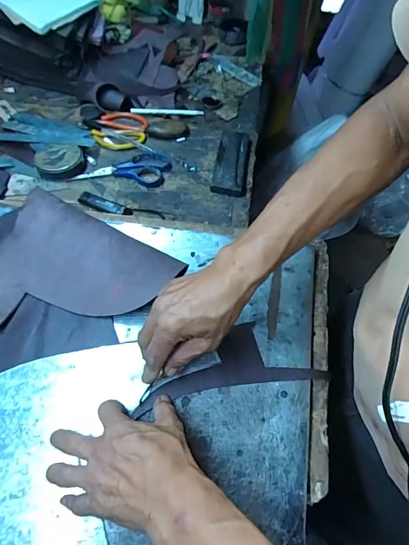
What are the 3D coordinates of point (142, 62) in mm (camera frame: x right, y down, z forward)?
(-132, -446, 771)

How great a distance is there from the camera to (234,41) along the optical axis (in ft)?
2.885

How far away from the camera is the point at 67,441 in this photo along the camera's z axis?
13.17 inches

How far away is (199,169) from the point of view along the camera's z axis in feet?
2.060

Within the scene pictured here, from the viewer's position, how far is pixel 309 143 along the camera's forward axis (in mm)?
1076

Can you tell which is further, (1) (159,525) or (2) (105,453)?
(2) (105,453)

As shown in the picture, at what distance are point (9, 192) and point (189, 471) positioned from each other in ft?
1.712

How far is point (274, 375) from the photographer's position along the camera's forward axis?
41.4cm

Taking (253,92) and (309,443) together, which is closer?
(309,443)

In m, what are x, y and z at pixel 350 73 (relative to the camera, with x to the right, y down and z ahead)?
(0.720, -0.981, 1.793)

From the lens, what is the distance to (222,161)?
63.7cm

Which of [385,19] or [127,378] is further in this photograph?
[385,19]

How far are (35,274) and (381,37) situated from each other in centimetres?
186.8

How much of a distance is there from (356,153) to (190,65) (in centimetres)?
61.8

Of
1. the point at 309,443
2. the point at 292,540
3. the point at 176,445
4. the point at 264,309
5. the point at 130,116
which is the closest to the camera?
the point at 176,445

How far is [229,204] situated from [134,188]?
0.159 m

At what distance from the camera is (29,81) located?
0.746 m

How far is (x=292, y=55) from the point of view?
0.986 metres

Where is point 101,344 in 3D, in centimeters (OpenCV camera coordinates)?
(-12.2, 8.6, 43.3)

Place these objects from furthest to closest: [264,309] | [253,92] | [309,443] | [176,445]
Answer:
[253,92] → [264,309] → [309,443] → [176,445]

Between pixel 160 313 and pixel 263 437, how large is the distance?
173 millimetres

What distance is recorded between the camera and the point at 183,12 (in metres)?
0.928

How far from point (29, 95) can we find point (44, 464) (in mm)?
698
